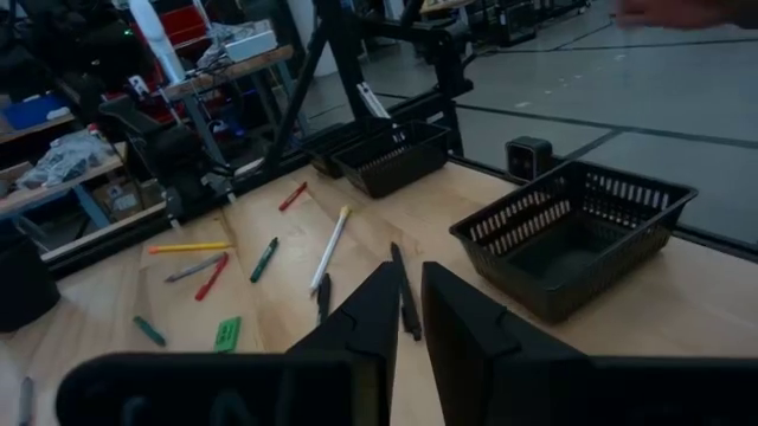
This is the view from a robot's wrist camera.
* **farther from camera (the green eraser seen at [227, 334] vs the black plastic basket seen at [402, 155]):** The black plastic basket
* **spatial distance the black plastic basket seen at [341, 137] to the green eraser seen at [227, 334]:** 47.7 cm
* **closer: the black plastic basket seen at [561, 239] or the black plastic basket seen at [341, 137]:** The black plastic basket seen at [561, 239]
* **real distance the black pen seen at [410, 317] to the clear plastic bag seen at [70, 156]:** 224.7 cm
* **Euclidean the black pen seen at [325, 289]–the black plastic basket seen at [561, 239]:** 24.0 cm
